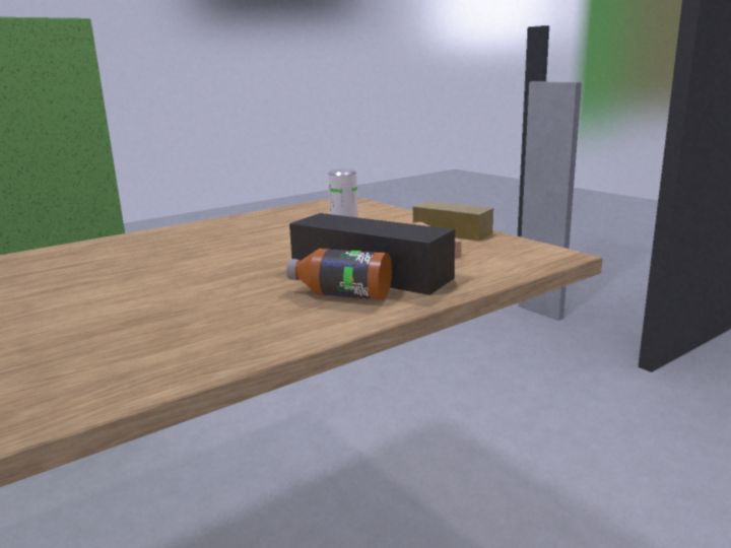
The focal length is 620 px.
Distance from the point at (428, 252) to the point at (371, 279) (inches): 3.6 inches
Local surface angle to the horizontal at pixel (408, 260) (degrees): 90°
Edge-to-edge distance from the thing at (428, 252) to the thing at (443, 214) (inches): 8.4 inches
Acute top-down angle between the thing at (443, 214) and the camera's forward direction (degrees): 54°
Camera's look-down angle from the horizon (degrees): 19°
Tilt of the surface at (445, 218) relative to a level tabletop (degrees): 90°
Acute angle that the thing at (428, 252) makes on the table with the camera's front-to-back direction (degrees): 56°
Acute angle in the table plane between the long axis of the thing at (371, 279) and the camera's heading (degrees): 71°
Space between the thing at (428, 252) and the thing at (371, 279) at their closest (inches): 0.3 inches
